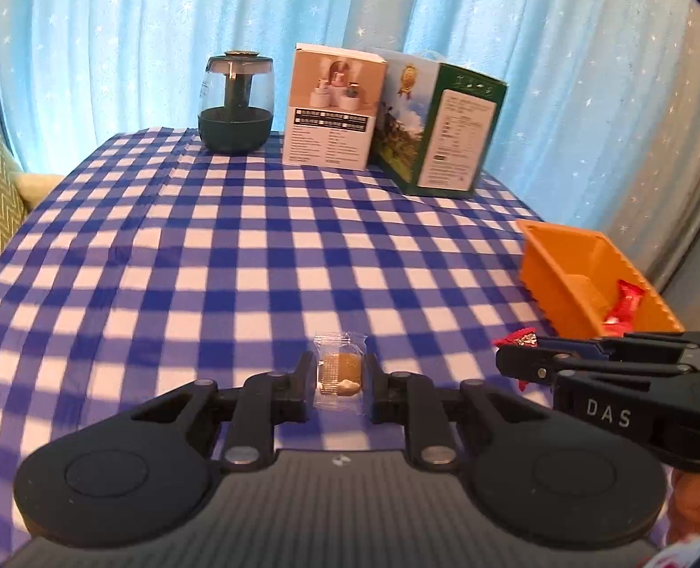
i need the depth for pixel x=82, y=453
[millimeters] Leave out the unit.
47

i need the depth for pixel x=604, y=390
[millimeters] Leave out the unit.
80

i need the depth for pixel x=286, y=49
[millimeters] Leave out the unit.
619

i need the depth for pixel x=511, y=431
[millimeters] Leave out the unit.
65

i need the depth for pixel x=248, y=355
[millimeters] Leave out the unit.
231

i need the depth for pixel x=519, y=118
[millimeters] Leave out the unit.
695

